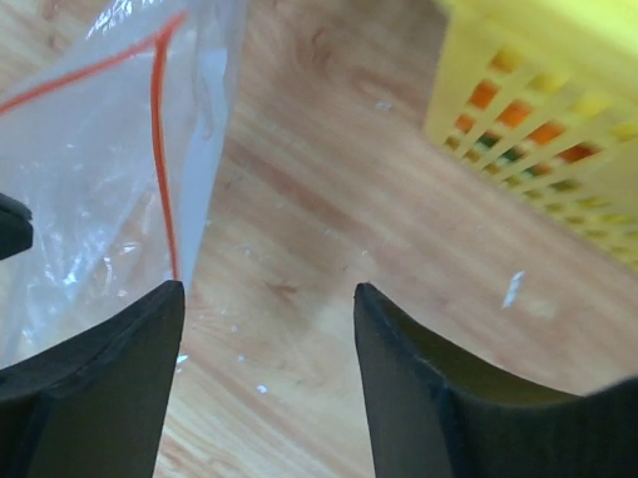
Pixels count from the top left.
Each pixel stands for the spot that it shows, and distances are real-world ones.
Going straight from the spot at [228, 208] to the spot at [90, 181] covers 10.7 cm.
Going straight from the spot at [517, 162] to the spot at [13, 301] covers 35.5 cm.
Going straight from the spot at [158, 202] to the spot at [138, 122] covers 6.2 cm.
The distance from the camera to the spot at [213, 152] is 35.1 cm.
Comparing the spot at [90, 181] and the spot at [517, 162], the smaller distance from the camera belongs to the spot at [517, 162].
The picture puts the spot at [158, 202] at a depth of 35.0 cm.
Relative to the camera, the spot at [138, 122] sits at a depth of 35.3 cm.
